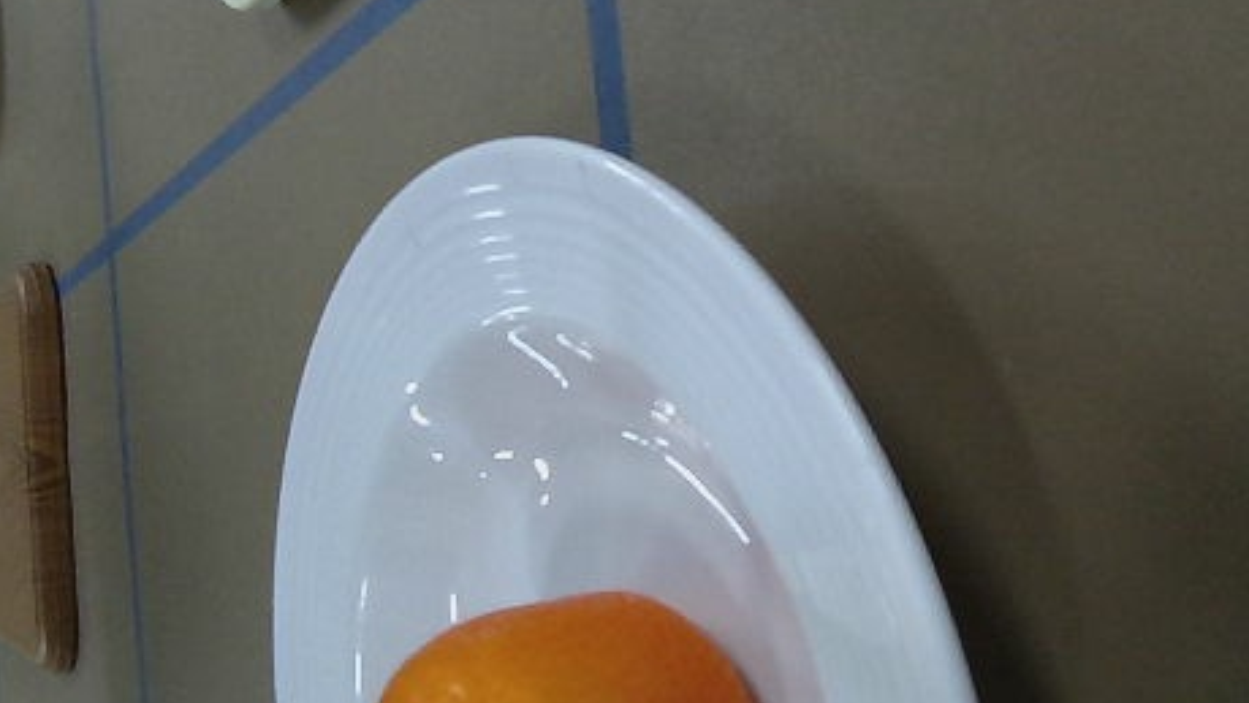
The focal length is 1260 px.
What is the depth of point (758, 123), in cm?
21.1
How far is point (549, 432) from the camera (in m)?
0.236
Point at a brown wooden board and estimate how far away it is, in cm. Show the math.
Position in the image: (4, 346)
Edges: (1, 290), (19, 651)
Size in pixels = √((19 − 1)² + (651 − 290)²) = 361 px
Physical size ≈ 20.0 cm
Depth = focal length × physical size / size in pixels = 1260 × 20.0 / 361 = 69.8 cm
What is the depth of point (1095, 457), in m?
0.163
